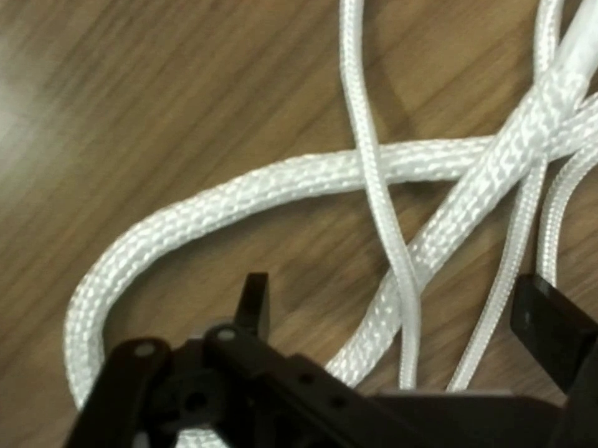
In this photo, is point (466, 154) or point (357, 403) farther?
point (466, 154)

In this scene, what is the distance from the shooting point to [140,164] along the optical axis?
6.42 inches

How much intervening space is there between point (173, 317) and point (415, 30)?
136 millimetres

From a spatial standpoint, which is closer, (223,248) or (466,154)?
(466,154)

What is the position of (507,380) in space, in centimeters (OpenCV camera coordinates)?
(8.3, 6.3, 18.1)

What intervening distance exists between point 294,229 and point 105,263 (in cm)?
6.9

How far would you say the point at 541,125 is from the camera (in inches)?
5.35

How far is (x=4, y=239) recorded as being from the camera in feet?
0.570

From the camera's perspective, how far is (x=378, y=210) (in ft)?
0.488

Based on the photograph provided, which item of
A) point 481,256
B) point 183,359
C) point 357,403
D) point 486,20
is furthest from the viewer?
point 481,256

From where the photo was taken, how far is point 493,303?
0.169 meters

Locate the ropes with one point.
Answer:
(456, 217)

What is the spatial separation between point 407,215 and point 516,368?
0.078 meters

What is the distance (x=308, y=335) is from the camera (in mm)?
180

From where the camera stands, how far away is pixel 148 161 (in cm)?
16.3

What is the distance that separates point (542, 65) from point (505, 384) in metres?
0.121

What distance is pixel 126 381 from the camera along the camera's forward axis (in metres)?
0.096

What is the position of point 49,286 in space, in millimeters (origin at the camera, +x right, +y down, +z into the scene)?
(-97, 24, 179)
